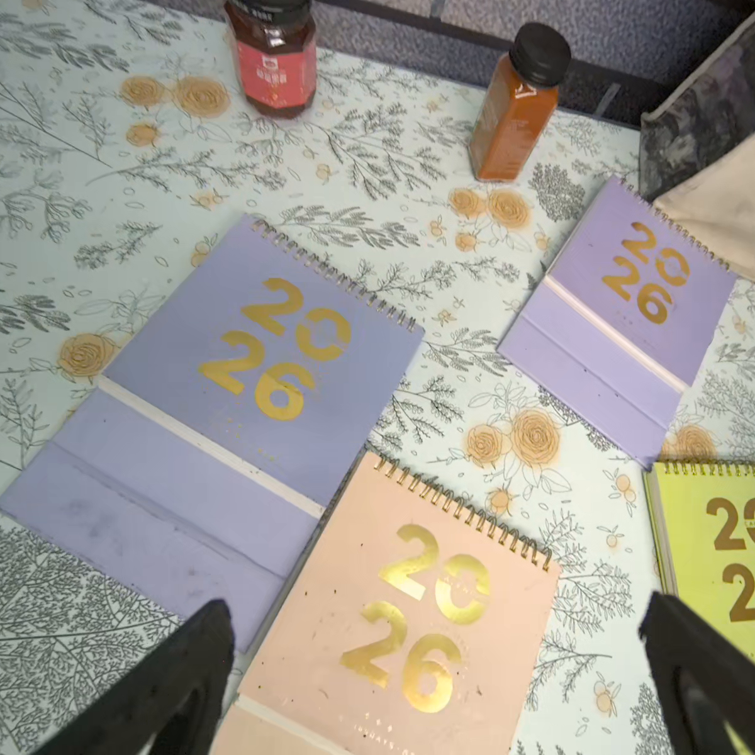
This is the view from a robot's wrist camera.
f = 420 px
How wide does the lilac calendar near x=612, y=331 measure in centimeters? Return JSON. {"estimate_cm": 15.3}
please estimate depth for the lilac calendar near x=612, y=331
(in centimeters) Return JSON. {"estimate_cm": 35.9}
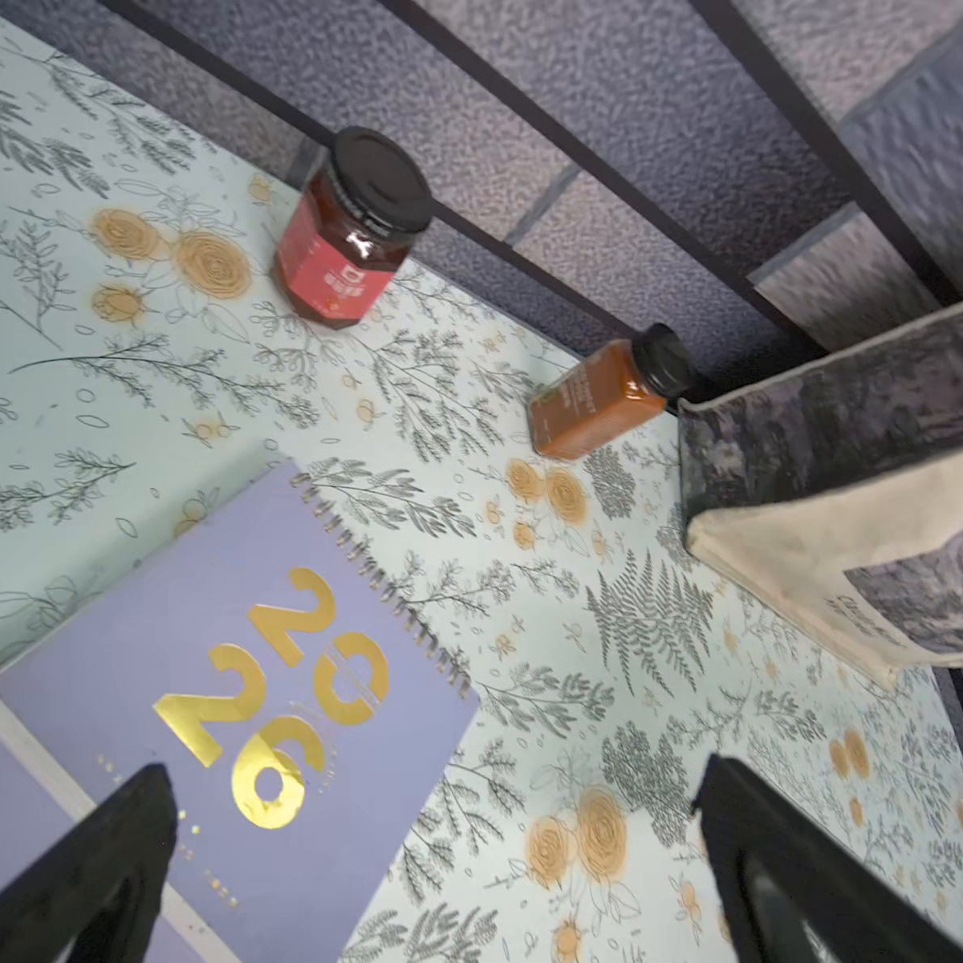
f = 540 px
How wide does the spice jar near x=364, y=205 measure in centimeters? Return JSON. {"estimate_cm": 5.6}
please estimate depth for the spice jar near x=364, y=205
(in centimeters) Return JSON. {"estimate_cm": 24.5}
